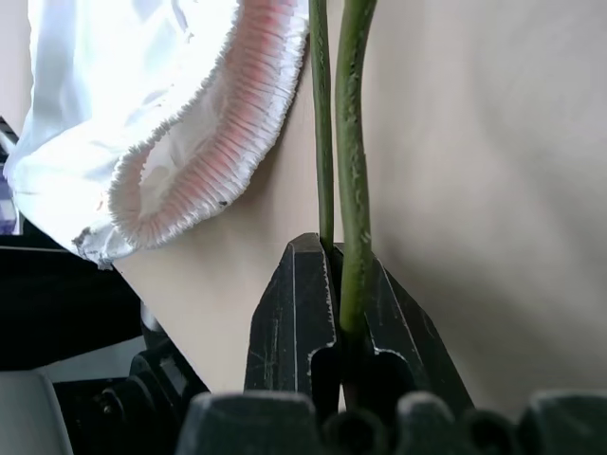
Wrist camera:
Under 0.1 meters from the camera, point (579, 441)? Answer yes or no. Yes.
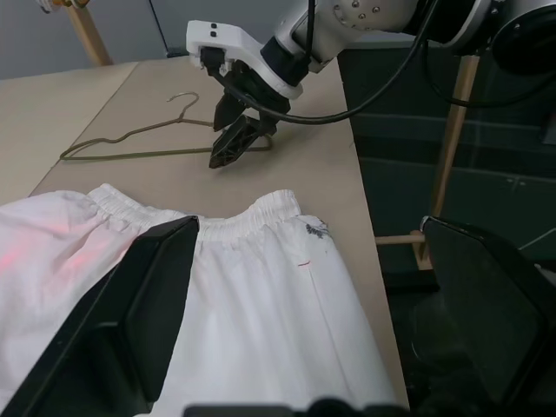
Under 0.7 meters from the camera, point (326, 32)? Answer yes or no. Yes.
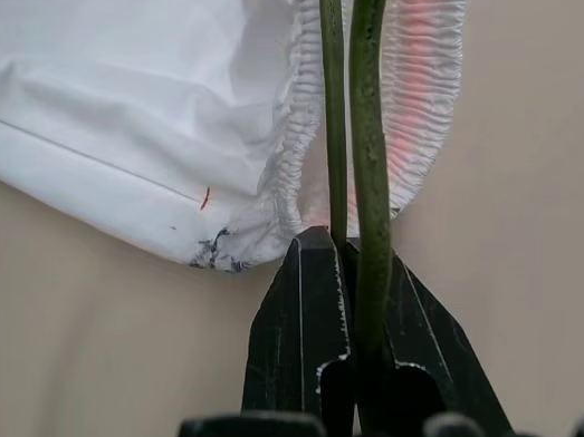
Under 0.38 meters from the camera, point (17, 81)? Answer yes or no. Yes.
